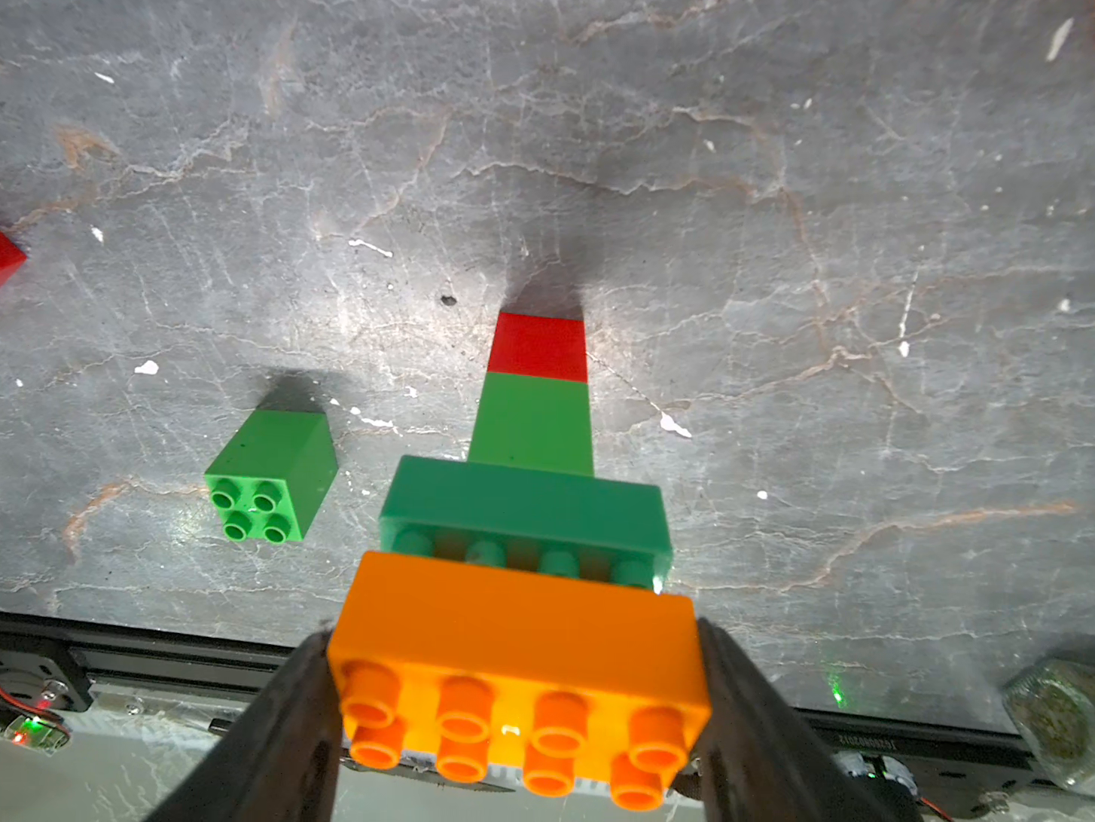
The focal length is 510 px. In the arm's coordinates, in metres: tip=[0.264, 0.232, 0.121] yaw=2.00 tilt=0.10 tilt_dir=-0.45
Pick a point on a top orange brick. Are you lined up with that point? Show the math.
Top orange brick: pixel (518, 621)
Where the gripper would land: (520, 657)
Offset right in the image ≈ 0.000 m
Offset up in the image ≈ 0.011 m
Image right, in the arm's axes = (cos(yaw), sin(yaw)) = (cos(2.00), sin(2.00)) = (-0.416, 0.909)
Image up, in the arm's axes = (-sin(yaw), cos(yaw)) = (-0.909, -0.416)
Move = offset right × image right + offset up × image up = 0.000 × (-0.416, 0.909) + 0.011 × (-0.909, -0.416) = (-0.010, -0.005) m
New position = tip + move = (0.264, 0.232) + (-0.010, -0.005) = (0.254, 0.227) m
Length of the move = √((-0.010)² + (-0.005)²) = 0.011 m
Lined up (within 0.02 m)? 0.011 < 0.02, so yes
